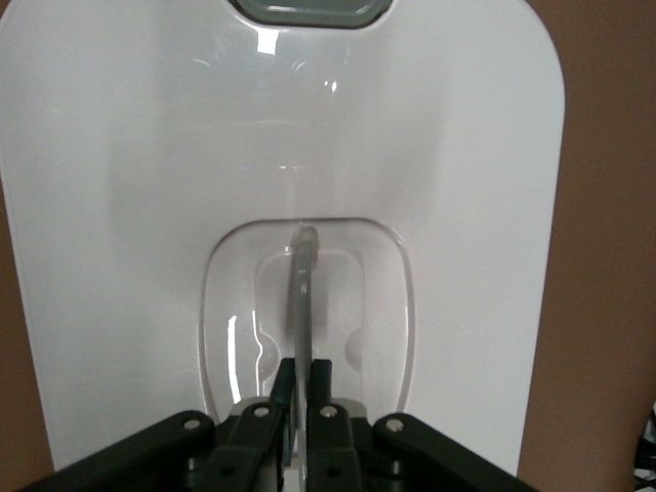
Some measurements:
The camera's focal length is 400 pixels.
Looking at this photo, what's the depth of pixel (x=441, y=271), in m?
0.23 m
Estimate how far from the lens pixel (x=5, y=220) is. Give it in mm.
193 mm
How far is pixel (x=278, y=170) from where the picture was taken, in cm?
20 cm
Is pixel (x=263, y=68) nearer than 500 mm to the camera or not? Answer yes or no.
Yes
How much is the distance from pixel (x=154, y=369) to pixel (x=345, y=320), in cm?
11 cm
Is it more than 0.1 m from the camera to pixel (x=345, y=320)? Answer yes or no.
Yes
